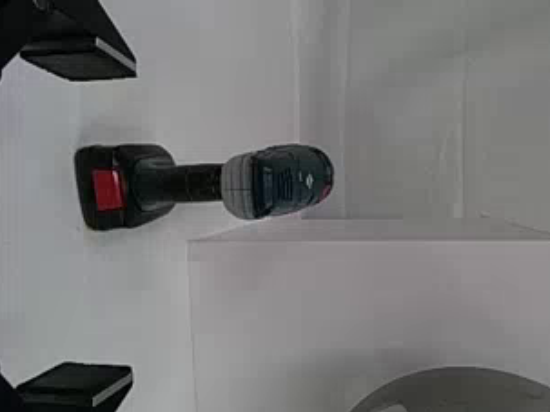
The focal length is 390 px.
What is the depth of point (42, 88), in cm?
26.4
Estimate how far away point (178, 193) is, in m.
0.288
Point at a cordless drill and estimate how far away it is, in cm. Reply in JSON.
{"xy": [271, 182], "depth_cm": 24.2}
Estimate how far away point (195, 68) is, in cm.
46.8
